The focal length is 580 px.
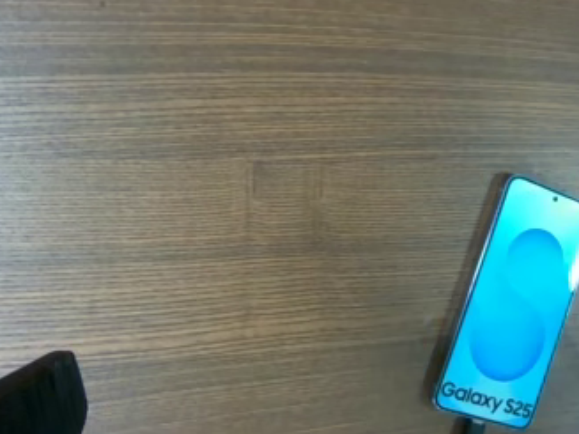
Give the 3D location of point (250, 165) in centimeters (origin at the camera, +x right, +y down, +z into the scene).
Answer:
(-2.0, -2.7, 30.9)

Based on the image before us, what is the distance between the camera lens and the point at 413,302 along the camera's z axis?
13.11 inches

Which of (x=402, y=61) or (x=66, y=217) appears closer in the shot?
(x=66, y=217)

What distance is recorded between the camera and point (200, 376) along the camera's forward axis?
0.315m

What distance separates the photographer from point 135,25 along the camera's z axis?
0.292 meters

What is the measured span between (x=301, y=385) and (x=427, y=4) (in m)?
0.227

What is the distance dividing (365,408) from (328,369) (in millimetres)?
34

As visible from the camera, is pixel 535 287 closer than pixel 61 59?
No

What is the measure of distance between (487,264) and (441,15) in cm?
14.9

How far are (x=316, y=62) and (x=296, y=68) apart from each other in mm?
11

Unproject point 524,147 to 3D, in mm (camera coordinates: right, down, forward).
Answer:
(145, -42, 337)

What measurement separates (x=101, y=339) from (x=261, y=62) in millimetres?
161

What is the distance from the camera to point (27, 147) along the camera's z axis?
28.9cm

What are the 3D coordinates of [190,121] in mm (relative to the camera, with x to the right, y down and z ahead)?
(-50, -49, 301)

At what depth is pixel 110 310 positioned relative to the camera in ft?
0.996

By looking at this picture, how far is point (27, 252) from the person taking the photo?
0.294 metres

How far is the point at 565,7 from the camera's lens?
0.333m

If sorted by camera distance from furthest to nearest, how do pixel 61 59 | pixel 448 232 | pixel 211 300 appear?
1. pixel 448 232
2. pixel 211 300
3. pixel 61 59

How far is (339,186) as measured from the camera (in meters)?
0.318

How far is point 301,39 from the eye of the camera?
306 millimetres

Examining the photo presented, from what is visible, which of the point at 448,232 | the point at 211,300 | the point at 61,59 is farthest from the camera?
the point at 448,232

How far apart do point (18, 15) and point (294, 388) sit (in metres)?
0.234

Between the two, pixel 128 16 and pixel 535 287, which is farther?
pixel 535 287
